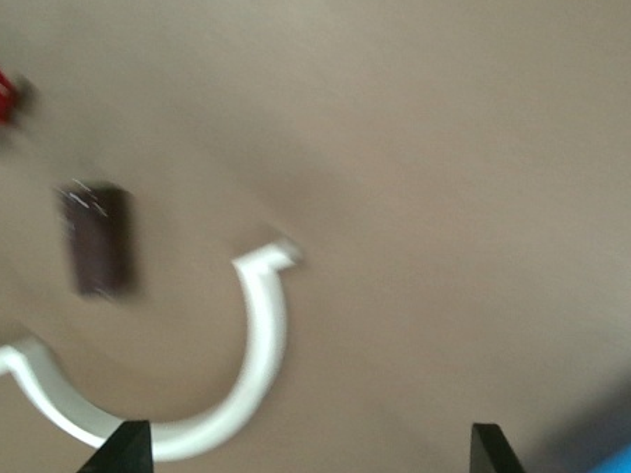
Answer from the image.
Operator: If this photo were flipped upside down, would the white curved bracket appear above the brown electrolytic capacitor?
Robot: yes
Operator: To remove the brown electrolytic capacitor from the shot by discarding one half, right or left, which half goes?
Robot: left
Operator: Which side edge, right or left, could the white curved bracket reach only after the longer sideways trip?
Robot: right
